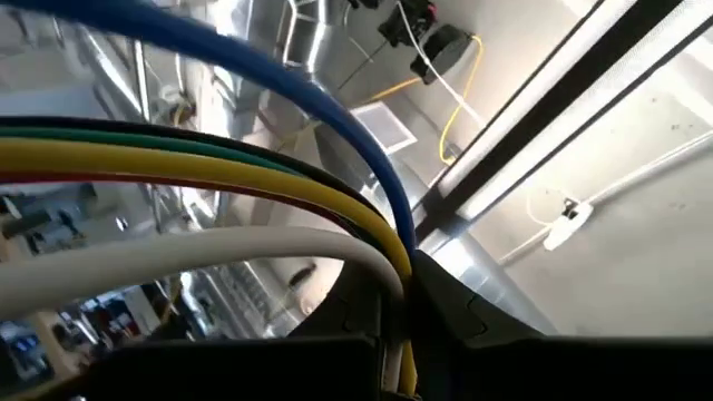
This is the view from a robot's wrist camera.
Give me the range from the camera to the spot at pixel 325,59. In metres, please. Tell me briefly.

Close to 2.29 m.

Give me the depth of the spot at pixel 391,82. In metres, please. Tell me briefly.

Close to 2.17 m.

From where this photo was taken, how far away is the spot at pixel 530,321 in metres? Answer in a sentence.

It's roughly 1.78 m from the lens.

What's nearer the camera in this picture, the spot at pixel 691,185 or the spot at pixel 371,242? Answer in a sentence.

It's the spot at pixel 371,242.

In this picture, how far from the camera is the spot at pixel 393,138 in metres? Tell me briefly.

Approximately 1.99 m.

From where this photo was taken, how far away is the spot at pixel 516,98 in metres? Tell me briefly.

Around 1.07 m.

What's the 3D distance the spot at pixel 391,82 to the spot at pixel 516,98 in metres? Answer in a sentence.

It comes to 1.21 m.

